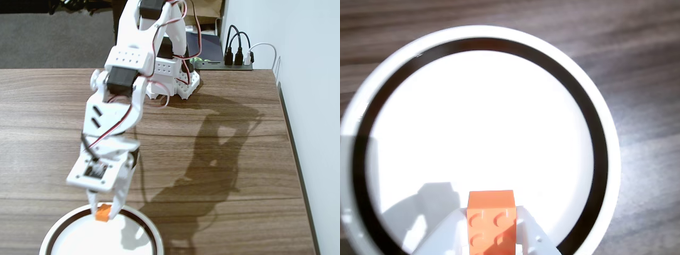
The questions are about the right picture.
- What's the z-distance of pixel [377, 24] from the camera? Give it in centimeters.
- 17.8 centimeters
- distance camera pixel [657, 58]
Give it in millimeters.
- 208 millimeters
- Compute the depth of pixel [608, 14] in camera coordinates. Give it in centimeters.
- 21.5 centimeters
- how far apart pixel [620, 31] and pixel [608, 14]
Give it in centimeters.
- 2.1 centimeters
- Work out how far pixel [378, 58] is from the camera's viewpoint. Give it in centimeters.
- 16.9 centimeters
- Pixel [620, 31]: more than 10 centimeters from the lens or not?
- yes
